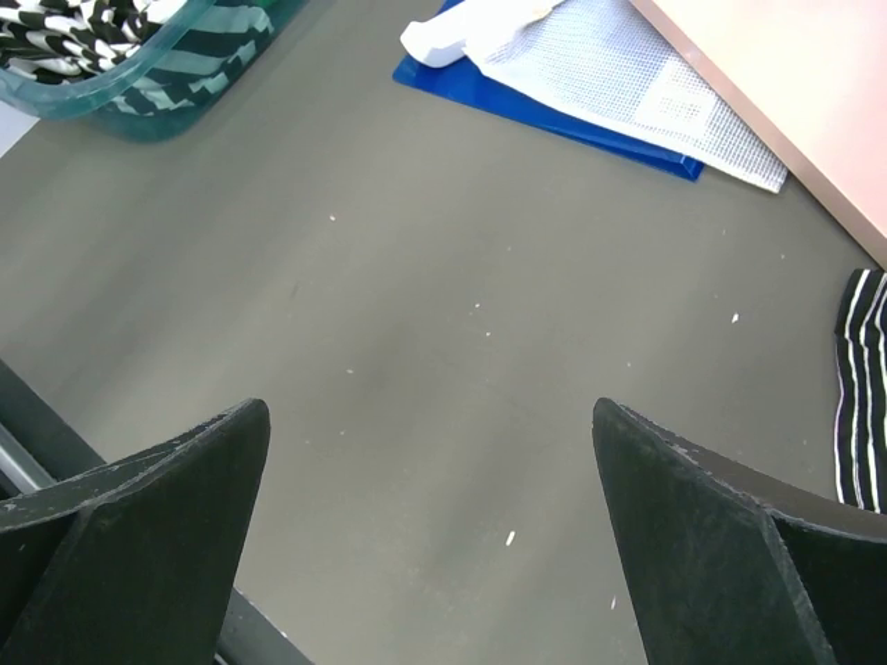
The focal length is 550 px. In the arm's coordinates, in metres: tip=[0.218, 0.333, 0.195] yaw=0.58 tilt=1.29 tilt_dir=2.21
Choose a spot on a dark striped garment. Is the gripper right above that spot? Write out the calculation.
Dark striped garment: at (861, 421)
Going straight down, the gripper lands at: (487, 496)
Offset right in the picture ≈ 0.205 m
Offset up in the picture ≈ 0.035 m
Picture right, in the arm's axes = (cos(yaw), sin(yaw)) = (cos(0.58), sin(0.58)) = (0.836, 0.548)
Picture up, in the arm's axes = (-sin(yaw), cos(yaw)) = (-0.548, 0.836)
Move = offset right · picture right + offset up · picture up = 0.205 · (0.836, 0.548) + 0.035 · (-0.548, 0.836) = (0.152, 0.142) m
New position = tip + move = (0.218, 0.333) + (0.152, 0.142) = (0.370, 0.475) m
Length of the move = √(0.152² + 0.142²) = 0.208 m
Lined up (within 0.02 m)? 0.208 ≥ 0.02, so no
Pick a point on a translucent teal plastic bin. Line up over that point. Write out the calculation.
Translucent teal plastic bin: at (103, 100)
Going straight down, the gripper lands at: (487, 496)
Offset right in the picture ≈ -0.249 m
Offset up in the picture ≈ 0.255 m
Picture right, in the arm's axes = (cos(yaw), sin(yaw)) = (cos(0.58), sin(0.58)) = (0.836, 0.548)
Picture up, in the arm's axes = (-sin(yaw), cos(yaw)) = (-0.548, 0.836)
Move = offset right · picture right + offset up · picture up = -0.249 · (0.836, 0.548) + 0.255 · (-0.548, 0.836) = (-0.348, 0.077) m
New position = tip + move = (0.218, 0.333) + (-0.348, 0.077) = (-0.130, 0.410) m
Length of the move = √((-0.348)² + 0.077²) = 0.356 m
Lined up to begin with (within 0.02 m)? 0.356 ≥ 0.02, so no
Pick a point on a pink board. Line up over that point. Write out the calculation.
Pink board: at (798, 65)
Going straight down, the gripper lands at: (487, 496)
Offset right in the picture ≈ 0.209 m
Offset up in the picture ≈ 0.253 m
Picture right, in the arm's axes = (cos(yaw), sin(yaw)) = (cos(0.58), sin(0.58)) = (0.836, 0.548)
Picture up, in the arm's axes = (-sin(yaw), cos(yaw)) = (-0.548, 0.836)
Move = offset right · picture right + offset up · picture up = 0.209 · (0.836, 0.548) + 0.253 · (-0.548, 0.836) = (0.036, 0.326) m
New position = tip + move = (0.218, 0.333) + (0.036, 0.326) = (0.254, 0.659) m
Length of the move = √(0.036² + 0.326²) = 0.328 m
Lined up to begin with (within 0.02 m)? 0.328 ≥ 0.02, so no
